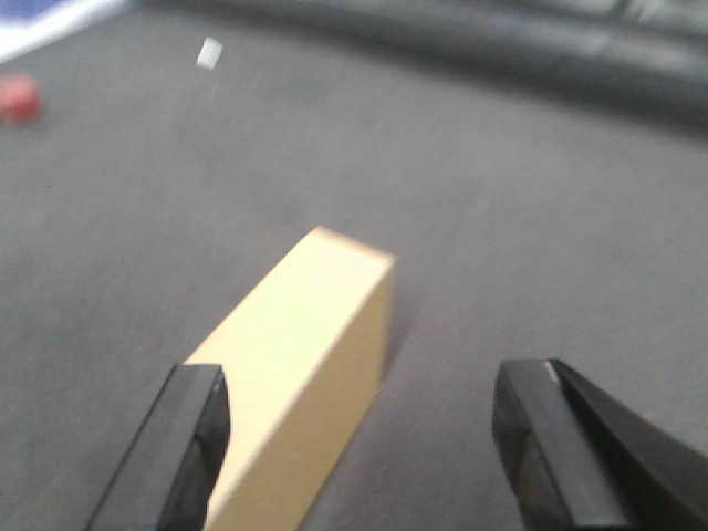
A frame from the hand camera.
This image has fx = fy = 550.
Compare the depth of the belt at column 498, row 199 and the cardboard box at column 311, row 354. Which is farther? the belt
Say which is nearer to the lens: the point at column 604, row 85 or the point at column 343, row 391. the point at column 343, row 391
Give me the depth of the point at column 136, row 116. 31.0 in
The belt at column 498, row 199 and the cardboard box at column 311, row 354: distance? 16.7 in
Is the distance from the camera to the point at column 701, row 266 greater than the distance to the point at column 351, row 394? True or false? true
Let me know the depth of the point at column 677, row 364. 18.3 in
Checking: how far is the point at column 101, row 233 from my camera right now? 23.5 in
